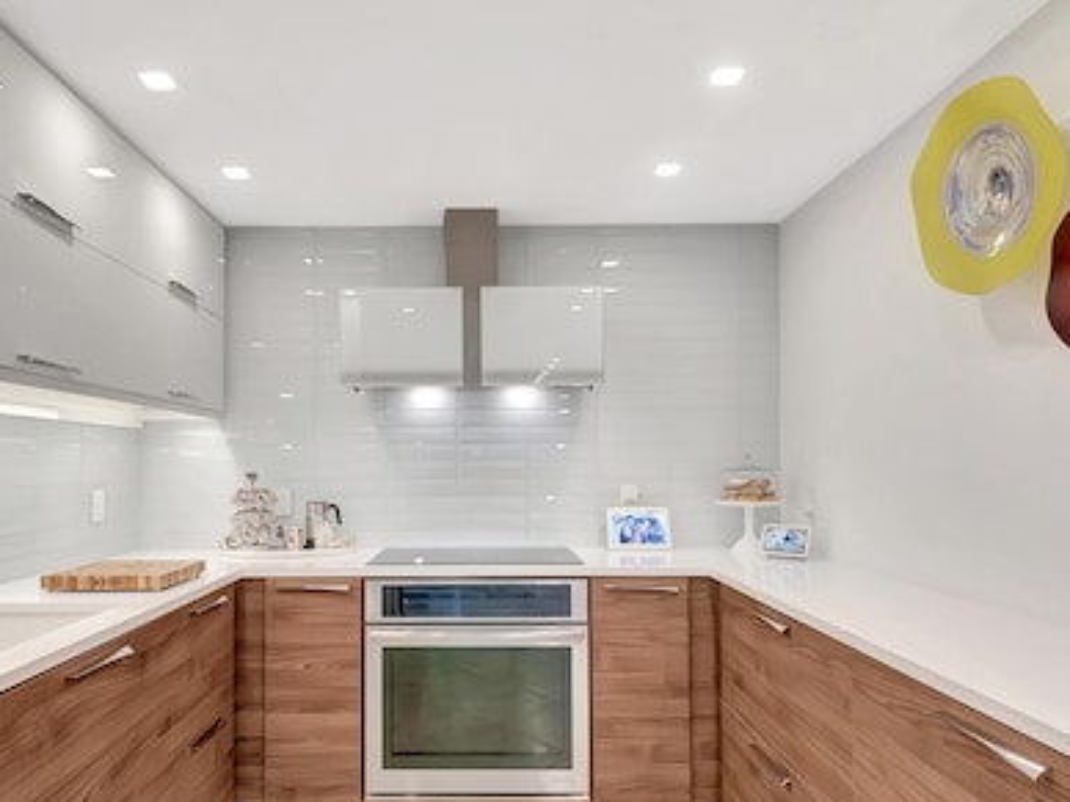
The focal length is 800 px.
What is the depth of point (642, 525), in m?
3.40
